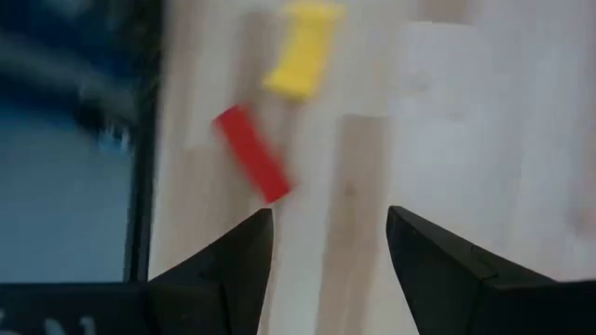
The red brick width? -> 0.028 meters
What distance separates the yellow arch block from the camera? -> 0.227 meters
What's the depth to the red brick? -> 0.236 meters
